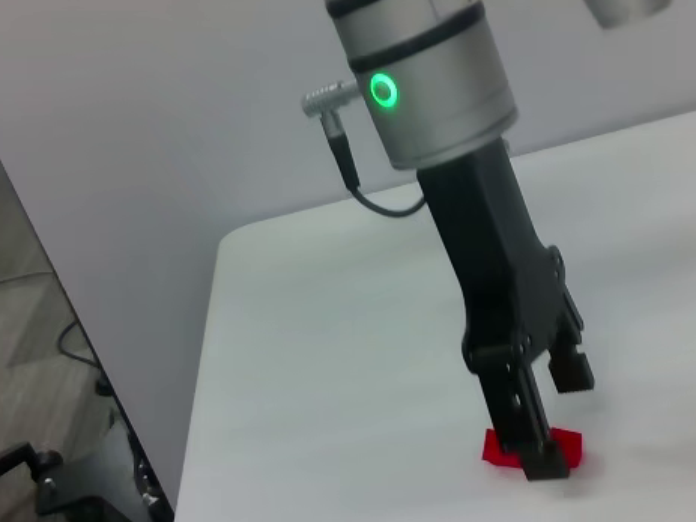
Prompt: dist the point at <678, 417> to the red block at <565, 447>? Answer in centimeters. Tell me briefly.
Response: Going straight from the point at <678, 417> to the red block at <565, 447> covers 6.4 cm.

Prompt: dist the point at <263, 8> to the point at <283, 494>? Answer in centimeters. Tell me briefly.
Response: Going straight from the point at <263, 8> to the point at <283, 494> covers 39.6 cm.

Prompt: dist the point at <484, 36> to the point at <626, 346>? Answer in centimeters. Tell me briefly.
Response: Going straight from the point at <484, 36> to the point at <626, 346> covers 23.1 cm.

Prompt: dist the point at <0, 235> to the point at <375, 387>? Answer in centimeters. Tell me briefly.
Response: Going straight from the point at <0, 235> to the point at <375, 387> covers 295.3 cm.

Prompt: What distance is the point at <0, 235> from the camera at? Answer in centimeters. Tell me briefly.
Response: Seen from the camera, the point at <0, 235> lies at a depth of 323.0 cm.

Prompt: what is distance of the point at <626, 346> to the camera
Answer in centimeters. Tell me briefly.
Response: The depth of the point at <626, 346> is 52.2 cm.

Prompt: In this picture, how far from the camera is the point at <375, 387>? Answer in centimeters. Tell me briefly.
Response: Along the camera's viewing axis, the point at <375, 387> is 55.3 cm out.

